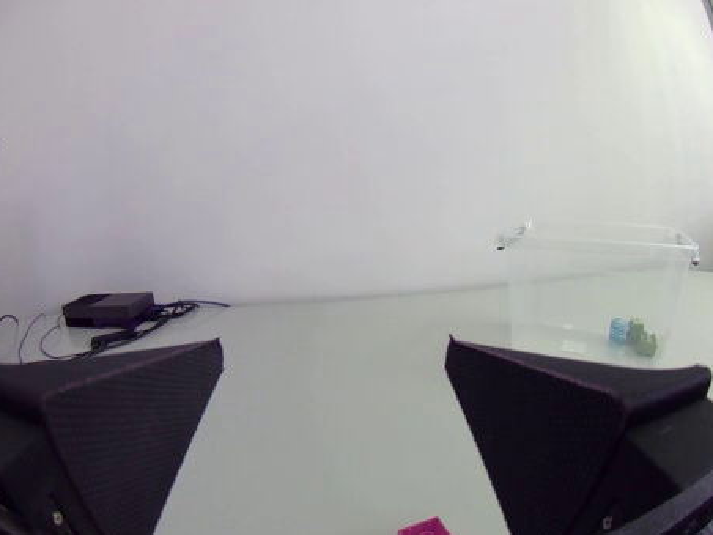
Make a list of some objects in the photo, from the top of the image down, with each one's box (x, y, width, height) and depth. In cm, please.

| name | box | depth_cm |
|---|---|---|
| clear plastic bin | [499, 222, 200, 145] | 36.6 |
| black box | [63, 291, 91, 38] | 69.9 |
| light blue cube | [609, 318, 21, 27] | 33.2 |

